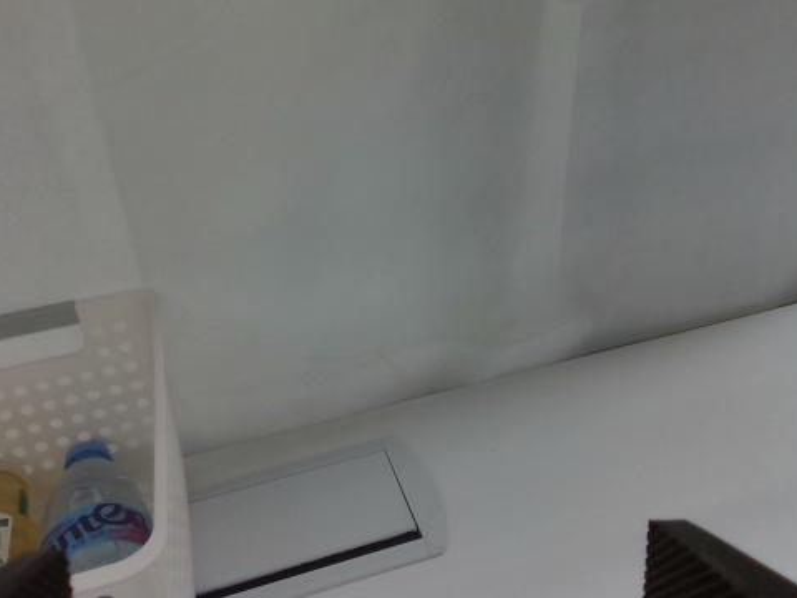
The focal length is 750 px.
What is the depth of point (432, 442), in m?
0.553
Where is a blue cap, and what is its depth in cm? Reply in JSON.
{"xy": [88, 449], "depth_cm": 49.8}
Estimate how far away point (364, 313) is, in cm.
55.7
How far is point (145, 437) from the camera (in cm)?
52.2
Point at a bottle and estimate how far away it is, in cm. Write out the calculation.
Location: (97, 517)
Edge pixels: (45, 528), (134, 484)
Apparent size = sqrt((134 - 45)**2 + (528 - 484)**2) = 99 px
Actual size ~ 5.7 cm
Distance from the camera = focal length * actual size / apparent size = 750 * 5.7 / 99 = 43.2 cm
